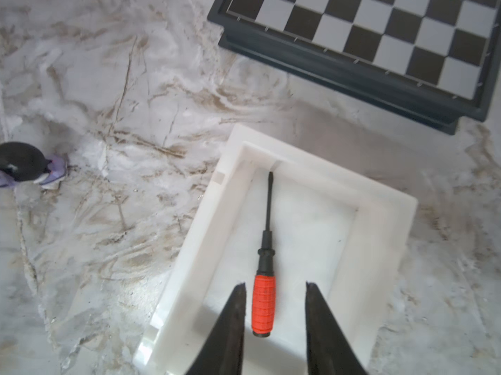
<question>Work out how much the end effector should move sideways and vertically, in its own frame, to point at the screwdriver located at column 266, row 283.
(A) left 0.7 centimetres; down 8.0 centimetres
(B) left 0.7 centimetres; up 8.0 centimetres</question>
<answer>A</answer>
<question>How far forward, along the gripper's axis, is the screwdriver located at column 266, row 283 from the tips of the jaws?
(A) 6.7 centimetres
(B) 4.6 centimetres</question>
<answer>A</answer>
